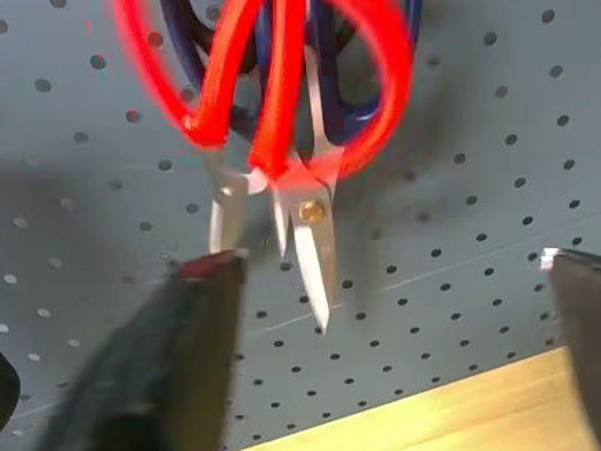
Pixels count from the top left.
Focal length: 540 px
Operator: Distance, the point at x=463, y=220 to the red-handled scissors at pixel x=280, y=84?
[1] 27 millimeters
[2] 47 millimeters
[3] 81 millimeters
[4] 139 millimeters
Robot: 4
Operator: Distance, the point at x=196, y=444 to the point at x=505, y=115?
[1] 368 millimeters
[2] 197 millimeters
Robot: 2
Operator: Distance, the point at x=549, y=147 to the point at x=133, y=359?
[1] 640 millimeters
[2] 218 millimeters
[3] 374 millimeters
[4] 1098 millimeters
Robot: 2
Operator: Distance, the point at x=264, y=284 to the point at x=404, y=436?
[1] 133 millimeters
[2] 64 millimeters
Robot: 1
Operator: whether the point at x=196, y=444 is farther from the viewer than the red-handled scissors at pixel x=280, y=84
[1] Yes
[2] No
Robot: 2
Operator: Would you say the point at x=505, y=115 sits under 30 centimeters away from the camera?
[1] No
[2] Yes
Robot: 2
